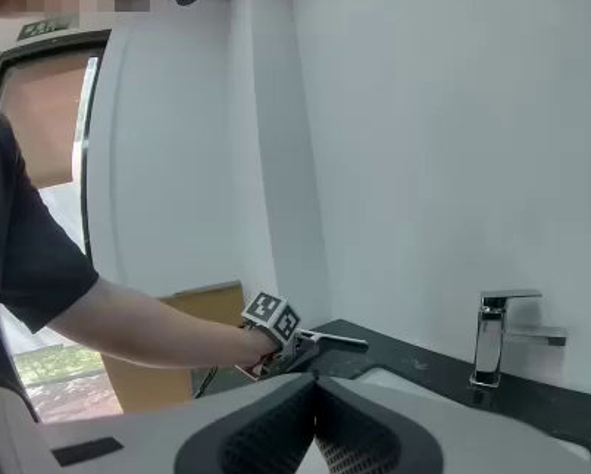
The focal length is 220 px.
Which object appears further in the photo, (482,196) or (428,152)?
(428,152)

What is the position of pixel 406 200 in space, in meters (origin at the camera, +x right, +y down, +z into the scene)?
(0.245, -0.086, 0.460)

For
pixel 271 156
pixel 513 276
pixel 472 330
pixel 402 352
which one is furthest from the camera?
pixel 271 156

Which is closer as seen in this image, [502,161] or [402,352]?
[502,161]

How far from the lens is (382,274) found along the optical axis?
1.766 feet

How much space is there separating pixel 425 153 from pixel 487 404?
48.9 cm

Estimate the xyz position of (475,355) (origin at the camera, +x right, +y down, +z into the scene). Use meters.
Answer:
(0.314, 0.202, 0.278)

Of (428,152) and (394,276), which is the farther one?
(394,276)

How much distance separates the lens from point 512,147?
25.4 centimetres

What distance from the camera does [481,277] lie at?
322mm

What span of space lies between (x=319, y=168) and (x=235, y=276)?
535 mm

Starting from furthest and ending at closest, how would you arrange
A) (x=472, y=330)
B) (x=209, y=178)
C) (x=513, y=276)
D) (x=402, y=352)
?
(x=209, y=178), (x=402, y=352), (x=472, y=330), (x=513, y=276)

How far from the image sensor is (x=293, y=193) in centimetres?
70.2

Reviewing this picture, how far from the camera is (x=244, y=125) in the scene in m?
0.744

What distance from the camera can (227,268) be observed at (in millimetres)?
894

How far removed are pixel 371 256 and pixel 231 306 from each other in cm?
58.8

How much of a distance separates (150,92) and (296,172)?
2.431 feet

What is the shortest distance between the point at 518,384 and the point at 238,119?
1.072 m

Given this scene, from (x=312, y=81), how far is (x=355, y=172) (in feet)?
1.267

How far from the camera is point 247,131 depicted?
0.724 m

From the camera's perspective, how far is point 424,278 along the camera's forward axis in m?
0.438

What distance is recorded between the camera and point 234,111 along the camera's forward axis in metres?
0.822

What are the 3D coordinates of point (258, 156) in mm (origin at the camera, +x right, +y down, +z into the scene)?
(-117, -246, 678)
